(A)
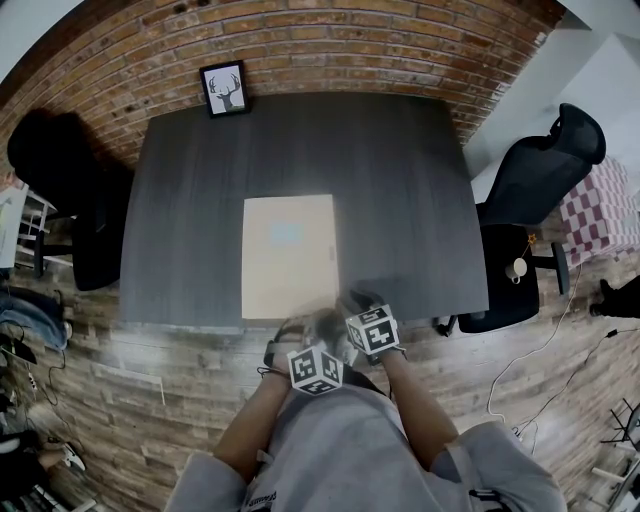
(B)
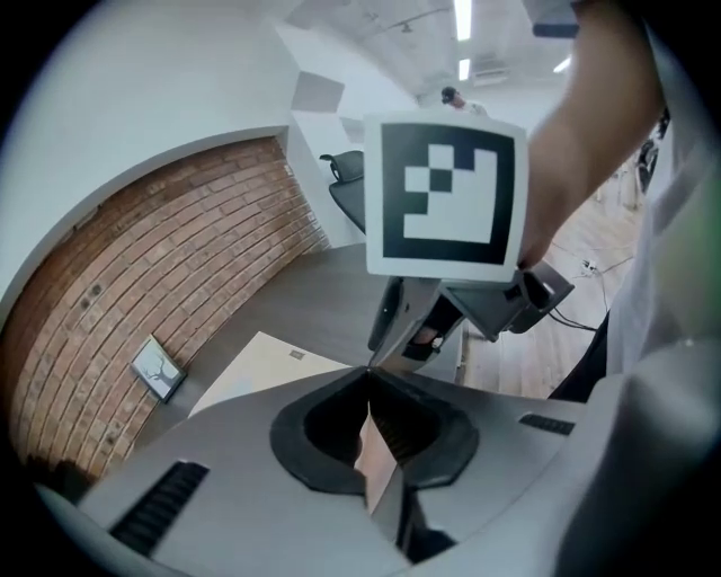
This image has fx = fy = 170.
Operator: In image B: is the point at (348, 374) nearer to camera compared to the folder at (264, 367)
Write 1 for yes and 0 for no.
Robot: 1
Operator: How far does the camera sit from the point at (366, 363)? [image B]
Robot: 23.6 centimeters
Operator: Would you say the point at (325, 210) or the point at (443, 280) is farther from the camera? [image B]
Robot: The point at (325, 210)
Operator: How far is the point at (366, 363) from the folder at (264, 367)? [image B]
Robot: 16.8 centimeters
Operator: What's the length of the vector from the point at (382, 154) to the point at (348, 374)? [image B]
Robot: 10.2 centimeters
